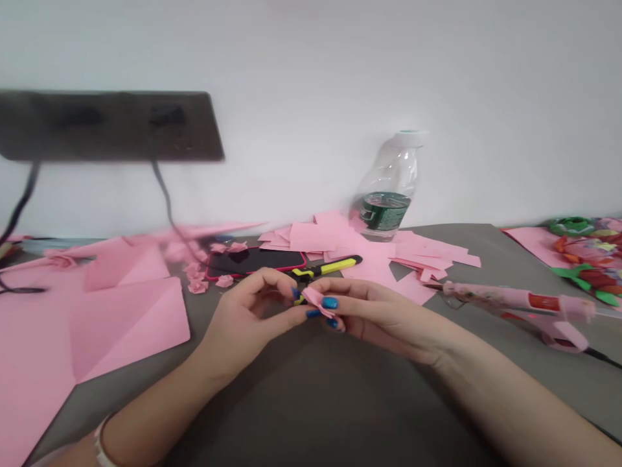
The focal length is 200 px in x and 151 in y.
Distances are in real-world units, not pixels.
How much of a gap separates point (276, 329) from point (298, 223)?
22.8 cm

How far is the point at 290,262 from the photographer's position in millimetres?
326

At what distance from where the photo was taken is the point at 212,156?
0.235m

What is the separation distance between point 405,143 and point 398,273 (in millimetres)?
226

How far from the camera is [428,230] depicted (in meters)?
0.412

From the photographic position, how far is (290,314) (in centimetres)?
16.4

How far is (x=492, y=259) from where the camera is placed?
36.3 centimetres

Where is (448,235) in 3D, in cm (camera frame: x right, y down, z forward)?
(24.5, 0.6, 40.0)

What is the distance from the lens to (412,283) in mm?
300

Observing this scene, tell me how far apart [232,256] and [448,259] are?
333mm

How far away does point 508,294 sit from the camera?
22.8 centimetres

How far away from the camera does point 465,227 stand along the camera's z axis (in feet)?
1.404

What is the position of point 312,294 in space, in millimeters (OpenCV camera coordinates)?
(0, 67, 168)

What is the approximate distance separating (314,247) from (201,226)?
7.93 inches

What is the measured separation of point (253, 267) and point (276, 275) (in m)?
0.159

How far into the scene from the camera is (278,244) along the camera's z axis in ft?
1.114

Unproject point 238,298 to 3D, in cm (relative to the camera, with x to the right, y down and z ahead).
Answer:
(-6.3, 7.5, 16.8)
